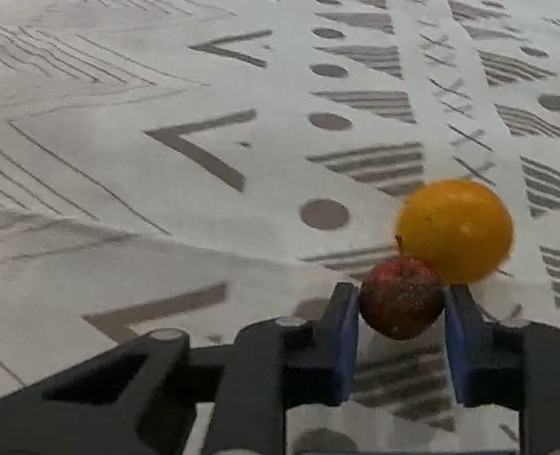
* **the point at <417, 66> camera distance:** 0.29 m
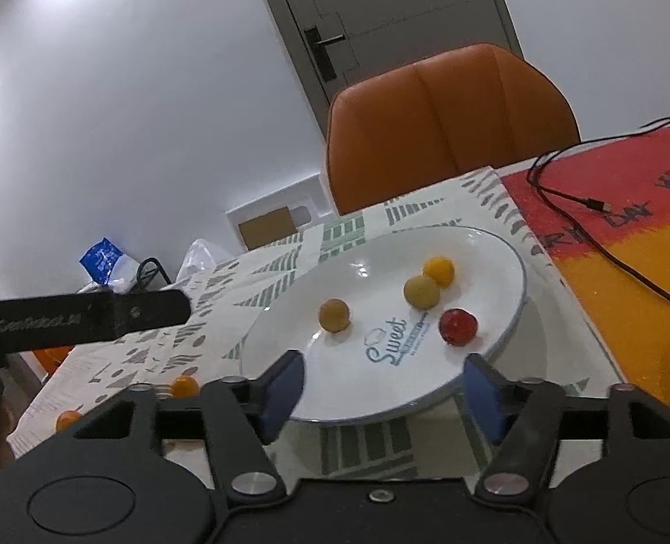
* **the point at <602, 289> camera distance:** 0.26 m
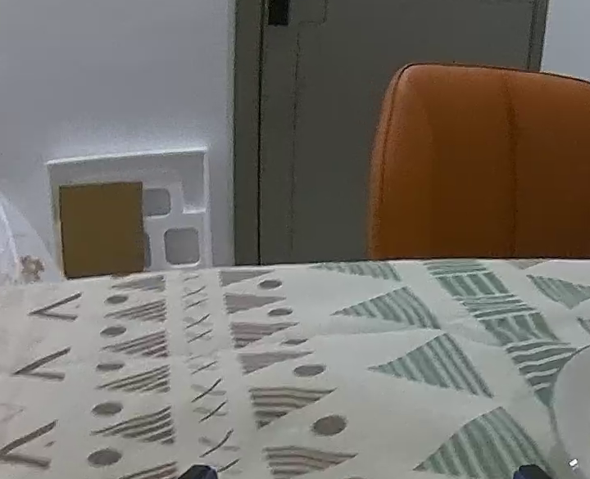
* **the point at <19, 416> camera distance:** 0.33 m
